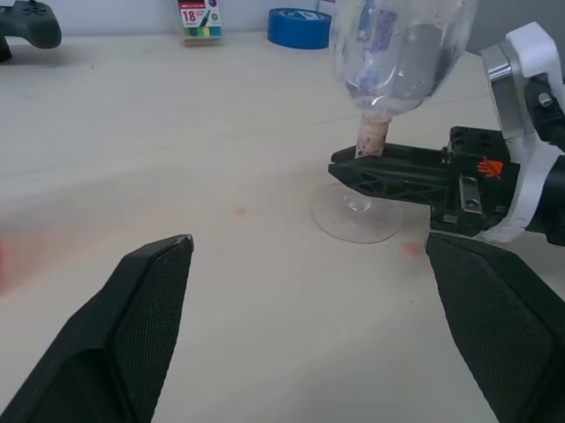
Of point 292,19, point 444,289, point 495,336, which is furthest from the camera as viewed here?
point 292,19

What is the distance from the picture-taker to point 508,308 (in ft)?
0.221

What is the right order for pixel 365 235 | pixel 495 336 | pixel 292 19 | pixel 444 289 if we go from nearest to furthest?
pixel 495 336, pixel 444 289, pixel 365 235, pixel 292 19

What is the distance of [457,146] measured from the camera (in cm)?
20.8

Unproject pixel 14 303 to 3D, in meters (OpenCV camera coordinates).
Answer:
(-0.144, 0.049, 0.184)

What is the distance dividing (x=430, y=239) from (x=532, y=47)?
0.389ft

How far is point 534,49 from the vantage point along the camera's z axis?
6.05 inches

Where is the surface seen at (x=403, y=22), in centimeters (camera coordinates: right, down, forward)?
(5.5, -8.9, 16.1)

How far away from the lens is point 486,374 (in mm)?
74

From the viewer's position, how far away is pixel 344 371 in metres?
0.169

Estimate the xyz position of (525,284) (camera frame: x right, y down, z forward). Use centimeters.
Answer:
(4.7, 1.4, 6.8)

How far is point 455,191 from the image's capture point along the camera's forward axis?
0.194 m

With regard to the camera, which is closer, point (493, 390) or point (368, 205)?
point (493, 390)

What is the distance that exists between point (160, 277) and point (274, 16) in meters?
0.640

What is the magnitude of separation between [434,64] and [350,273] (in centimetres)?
12.7

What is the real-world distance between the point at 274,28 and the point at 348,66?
0.502m

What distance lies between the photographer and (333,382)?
0.165 metres

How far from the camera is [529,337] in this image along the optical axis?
0.062 metres

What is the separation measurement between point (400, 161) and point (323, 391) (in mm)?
139

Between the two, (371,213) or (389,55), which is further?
(371,213)

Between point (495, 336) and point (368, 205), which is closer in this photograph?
point (495, 336)

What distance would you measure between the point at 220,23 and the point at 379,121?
1.516ft

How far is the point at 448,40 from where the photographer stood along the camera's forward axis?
0.531 feet
